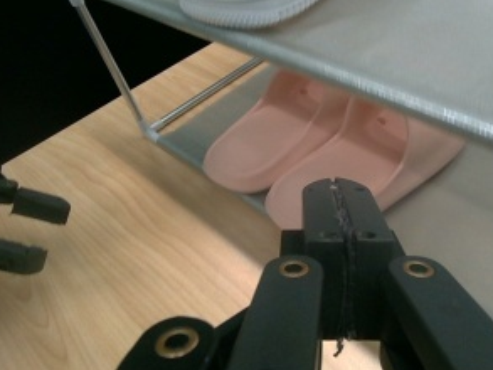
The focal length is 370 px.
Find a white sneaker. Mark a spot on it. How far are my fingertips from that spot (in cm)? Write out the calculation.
Where the fingertips would meet: at (331, 209), depth ≈ 11.2 cm
White sneaker: at (229, 7), depth ≈ 20.4 cm
Ahead = object depth - fingertip depth = 20.4 - 11.2 = 9.2 cm
Right of the fingertips ≈ -4.9 cm
Down from the fingertips ≈ -10.7 cm
Distance = √(ahead² + right² + down²) = √(9.2² + (-4.9)² + (-10.7)²) = 14.9 cm
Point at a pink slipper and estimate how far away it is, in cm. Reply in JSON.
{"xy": [293, 118], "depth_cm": 40.4}
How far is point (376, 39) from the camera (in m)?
0.205
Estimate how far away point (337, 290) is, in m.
0.080
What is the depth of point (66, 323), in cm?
31.2
